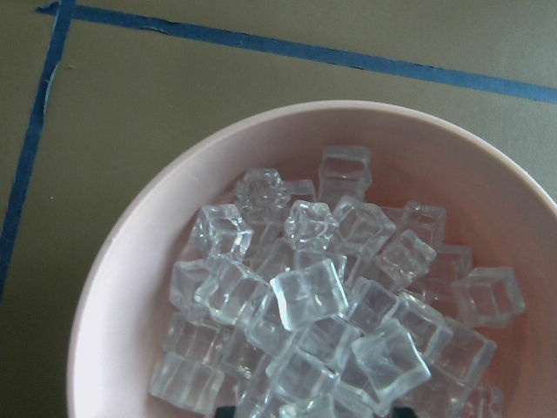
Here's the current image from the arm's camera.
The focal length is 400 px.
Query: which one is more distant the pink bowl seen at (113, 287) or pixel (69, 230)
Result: pixel (69, 230)
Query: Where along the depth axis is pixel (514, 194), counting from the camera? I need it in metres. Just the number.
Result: 0.162
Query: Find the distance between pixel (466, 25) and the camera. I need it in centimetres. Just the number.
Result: 26.5
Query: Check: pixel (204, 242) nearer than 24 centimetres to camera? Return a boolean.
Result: True
